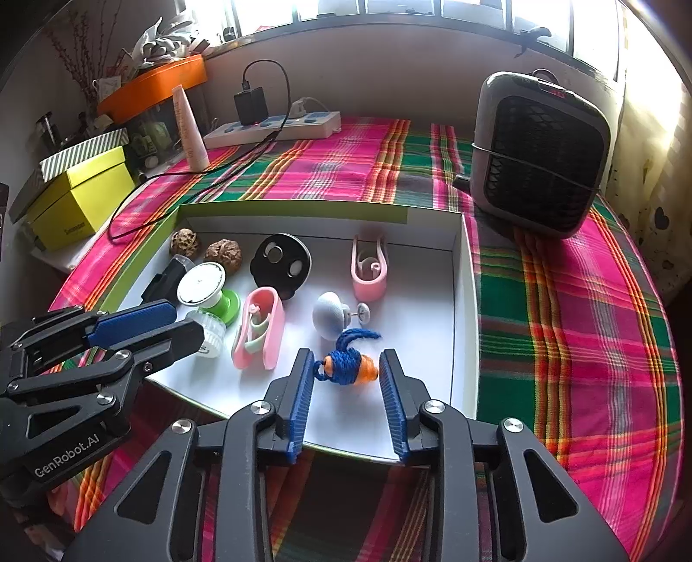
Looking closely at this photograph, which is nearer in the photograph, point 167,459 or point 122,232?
point 167,459

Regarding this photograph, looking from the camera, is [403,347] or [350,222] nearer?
[403,347]

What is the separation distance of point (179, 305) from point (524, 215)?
0.287m

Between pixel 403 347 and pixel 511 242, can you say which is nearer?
pixel 403 347

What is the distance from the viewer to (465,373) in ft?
0.359

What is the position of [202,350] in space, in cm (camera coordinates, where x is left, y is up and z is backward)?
(8.2, -3.5, -13.7)

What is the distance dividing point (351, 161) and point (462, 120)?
0.983 feet

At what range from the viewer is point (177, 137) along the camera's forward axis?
42.7cm

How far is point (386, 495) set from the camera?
0.096 m

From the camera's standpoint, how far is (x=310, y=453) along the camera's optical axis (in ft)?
0.366

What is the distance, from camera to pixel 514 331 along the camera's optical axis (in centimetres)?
14.0

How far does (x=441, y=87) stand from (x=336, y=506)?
579mm

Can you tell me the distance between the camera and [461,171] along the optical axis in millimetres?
265

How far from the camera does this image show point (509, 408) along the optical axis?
0.113m

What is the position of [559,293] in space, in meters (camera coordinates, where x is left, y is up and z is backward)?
(-0.162, -0.003, -0.152)

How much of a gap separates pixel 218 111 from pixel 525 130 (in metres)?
0.636

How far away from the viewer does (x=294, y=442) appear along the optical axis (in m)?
0.070
